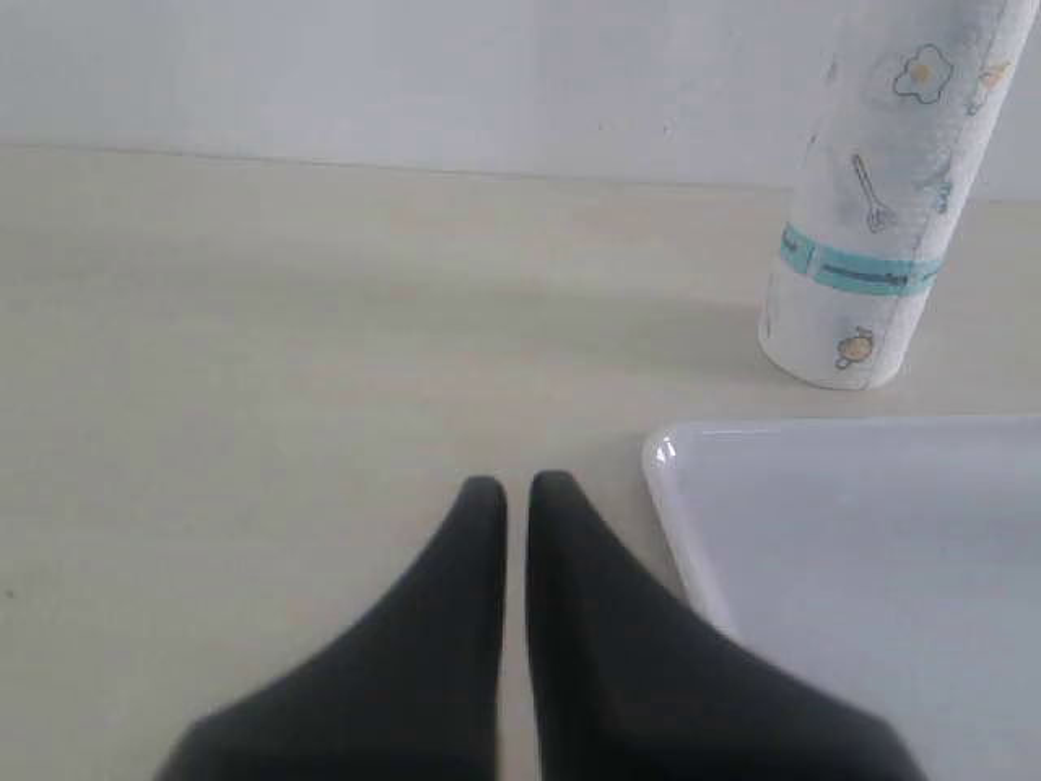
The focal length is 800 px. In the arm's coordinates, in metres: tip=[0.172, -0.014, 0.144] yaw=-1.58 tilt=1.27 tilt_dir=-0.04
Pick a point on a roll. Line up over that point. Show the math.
Roll: at (879, 197)
Where the gripper would land: below the picture
Offset right in the picture ≈ 0.179 m
Offset up in the picture ≈ 0.280 m
Picture right, in the arm's axes = (cos(yaw), sin(yaw)) = (cos(-1.58), sin(-1.58)) = (-0.009, -1.000)
Picture up, in the arm's axes = (-sin(yaw), cos(yaw)) = (1.000, -0.009)
Move = offset right * picture right + offset up * picture up = 0.179 * (-0.009, -1.000) + 0.280 * (1.000, -0.009) = (0.278, -0.182) m
Target = tip + move = (0.172, -0.014) + (0.278, -0.182) = (0.450, -0.196) m
Length of the move = sqrt(0.278^2 + (-0.182)^2) = 0.332 m
Lined up before the move (within 0.02 m)? 0.332 >= 0.02, so no
